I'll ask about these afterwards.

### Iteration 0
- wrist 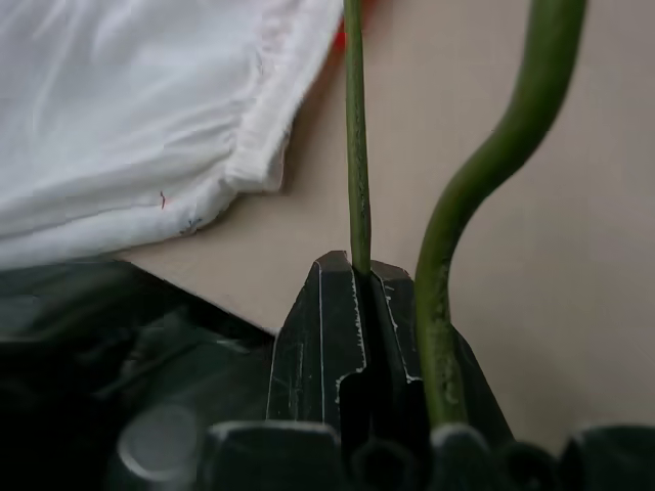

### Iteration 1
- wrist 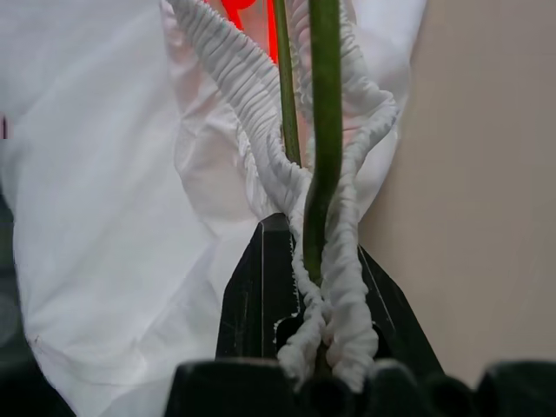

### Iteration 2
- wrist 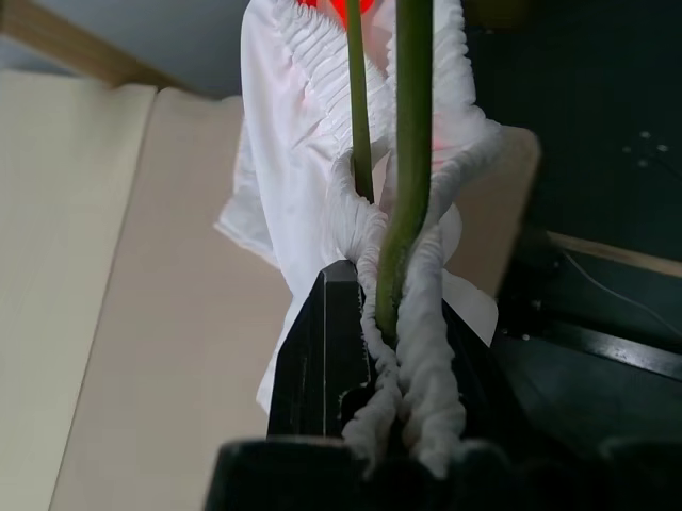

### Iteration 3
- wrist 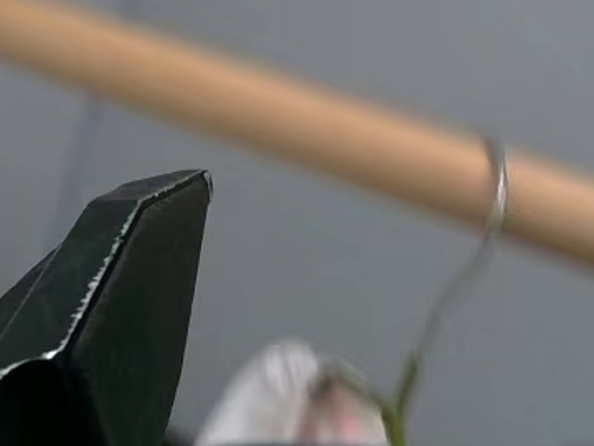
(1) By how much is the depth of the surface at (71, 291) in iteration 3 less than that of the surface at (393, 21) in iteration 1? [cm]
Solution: 12.8 cm
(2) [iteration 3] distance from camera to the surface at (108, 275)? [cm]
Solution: around 7.0 cm
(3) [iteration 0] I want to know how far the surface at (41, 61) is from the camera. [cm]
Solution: around 31.6 cm
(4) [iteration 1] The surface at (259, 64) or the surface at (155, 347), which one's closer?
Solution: the surface at (259, 64)
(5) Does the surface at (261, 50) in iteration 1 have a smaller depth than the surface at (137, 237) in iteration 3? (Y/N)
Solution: N
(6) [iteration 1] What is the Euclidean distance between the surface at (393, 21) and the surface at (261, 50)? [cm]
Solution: around 13.0 cm
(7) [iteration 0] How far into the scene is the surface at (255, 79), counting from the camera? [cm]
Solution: around 22.1 cm
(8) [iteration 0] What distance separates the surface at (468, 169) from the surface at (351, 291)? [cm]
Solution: around 2.8 cm
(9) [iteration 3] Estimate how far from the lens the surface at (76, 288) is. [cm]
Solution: around 6.9 cm
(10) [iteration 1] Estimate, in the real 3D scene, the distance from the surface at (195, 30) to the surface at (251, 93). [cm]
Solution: around 3.0 cm
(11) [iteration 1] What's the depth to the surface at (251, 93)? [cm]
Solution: around 11.1 cm
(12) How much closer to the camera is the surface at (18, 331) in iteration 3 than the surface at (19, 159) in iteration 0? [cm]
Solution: 22.7 cm
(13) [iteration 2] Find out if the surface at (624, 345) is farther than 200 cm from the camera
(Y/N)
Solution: N
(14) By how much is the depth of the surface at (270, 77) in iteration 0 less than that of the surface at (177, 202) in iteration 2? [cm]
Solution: 24.2 cm
